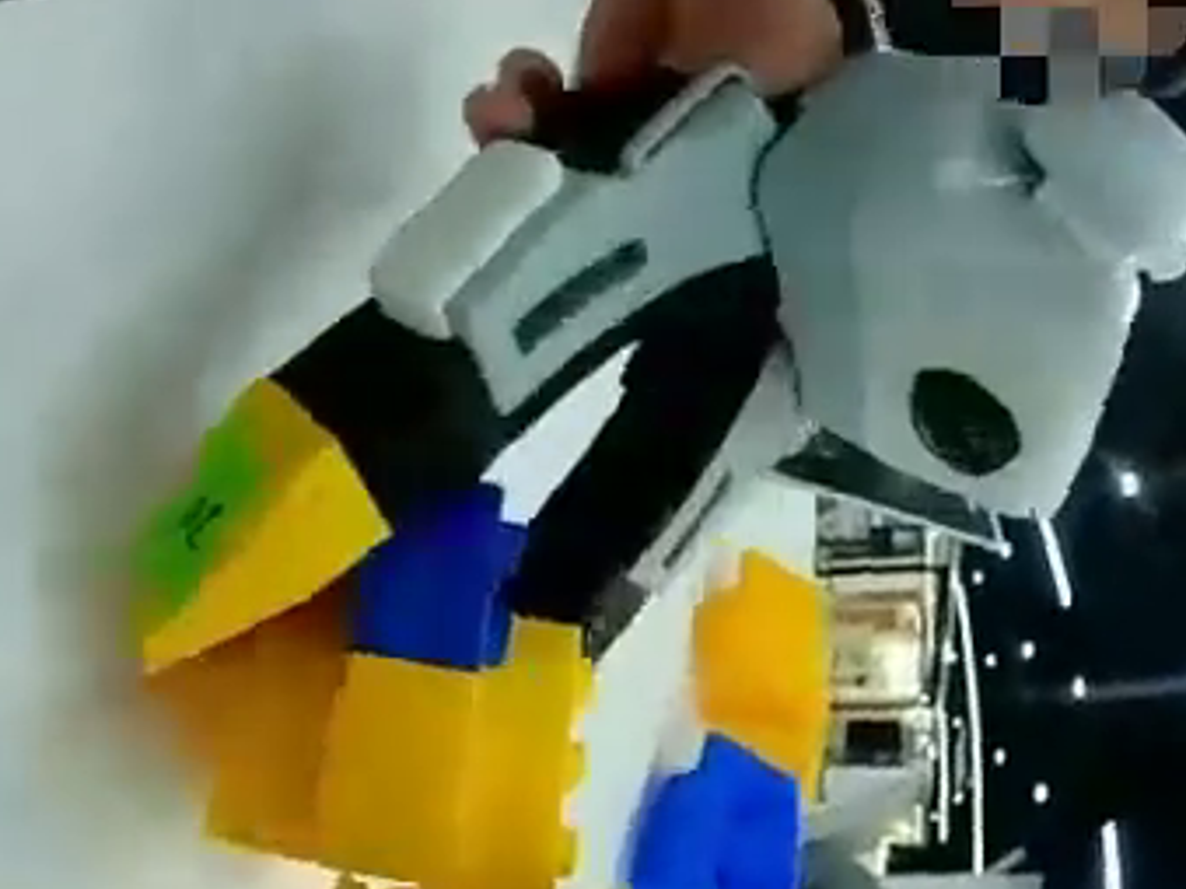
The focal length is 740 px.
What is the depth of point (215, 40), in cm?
13.4
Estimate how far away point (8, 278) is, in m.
0.098
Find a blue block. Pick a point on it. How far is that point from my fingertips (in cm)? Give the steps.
Where the fingertips would meet: pixel (556, 854), depth ≈ 12.8 cm
Blue block: pixel (428, 589), depth ≈ 11.9 cm
Forward = object depth - fingertip depth = 11.9 - 12.8 = -0.9 cm
Right of the fingertips ≈ -2.2 cm
Down from the fingertips ≈ -4.9 cm
Distance = √(forward² + right² + down²) = √((-0.9)² + (-2.2)² + (-4.9)²) = 5.4 cm
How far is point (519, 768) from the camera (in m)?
0.120
